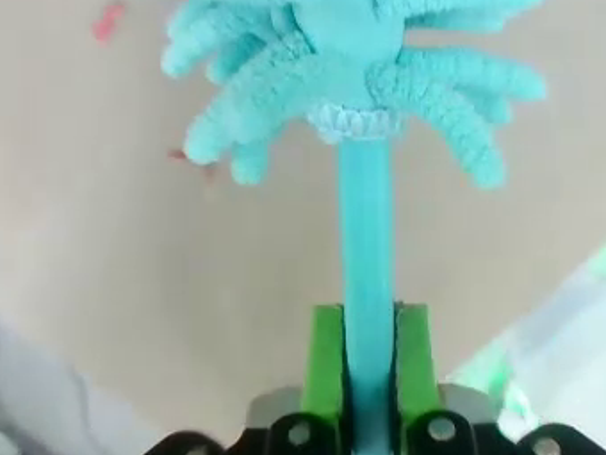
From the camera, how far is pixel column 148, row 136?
The depth is 319 millimetres.
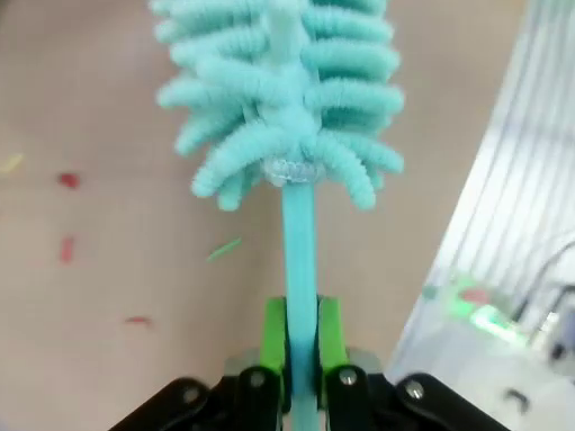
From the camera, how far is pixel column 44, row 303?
The depth is 284 millimetres.
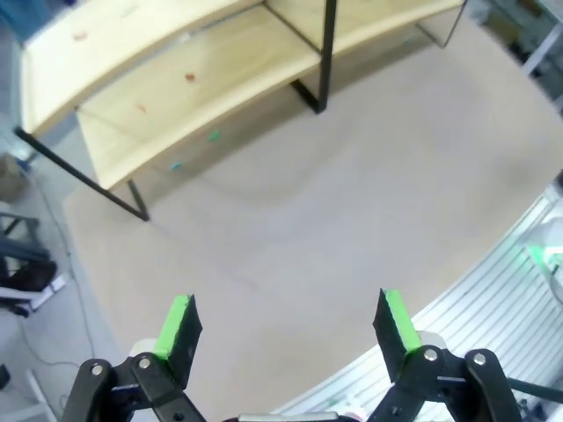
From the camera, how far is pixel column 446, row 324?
The depth is 644 millimetres.
